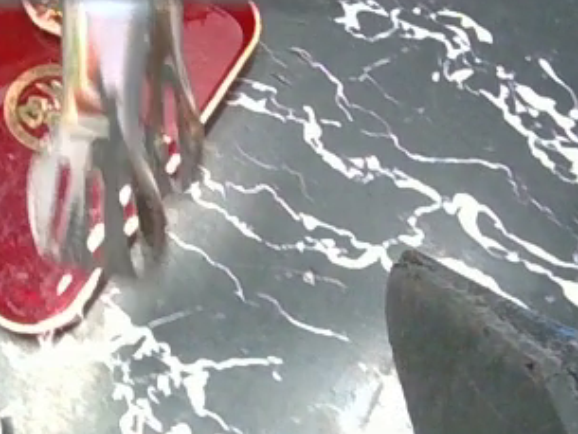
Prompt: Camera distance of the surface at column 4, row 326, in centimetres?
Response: 42.6 centimetres

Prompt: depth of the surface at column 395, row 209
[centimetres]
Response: 48.7 centimetres

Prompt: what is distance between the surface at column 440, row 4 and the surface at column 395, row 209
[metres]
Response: 0.142 metres

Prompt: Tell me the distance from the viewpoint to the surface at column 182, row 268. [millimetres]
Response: 454 millimetres

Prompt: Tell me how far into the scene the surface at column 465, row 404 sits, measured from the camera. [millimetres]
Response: 119 millimetres

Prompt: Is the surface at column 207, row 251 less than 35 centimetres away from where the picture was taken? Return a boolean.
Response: false

